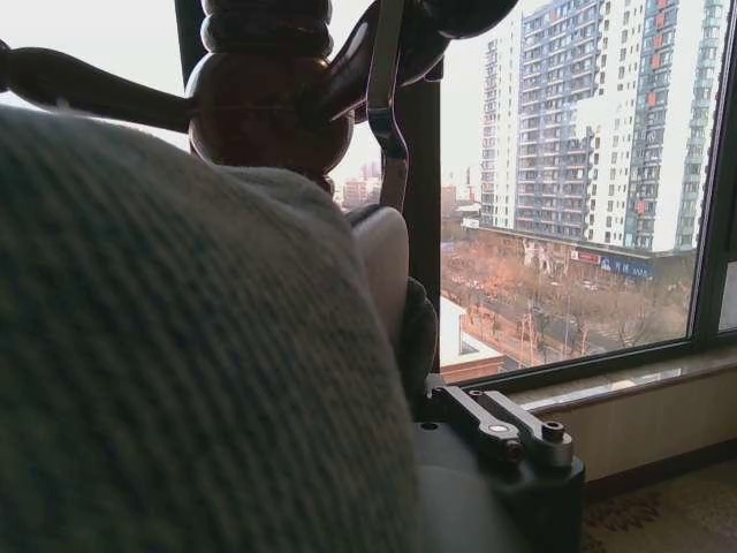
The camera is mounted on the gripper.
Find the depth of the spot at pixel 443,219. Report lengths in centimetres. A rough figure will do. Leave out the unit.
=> 129
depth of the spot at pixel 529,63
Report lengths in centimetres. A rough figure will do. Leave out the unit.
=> 126
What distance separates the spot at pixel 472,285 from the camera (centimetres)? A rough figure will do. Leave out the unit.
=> 137
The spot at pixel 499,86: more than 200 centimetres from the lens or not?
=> No.
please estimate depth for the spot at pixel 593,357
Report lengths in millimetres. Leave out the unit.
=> 1529
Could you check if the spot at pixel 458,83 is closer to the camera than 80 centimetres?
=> No.
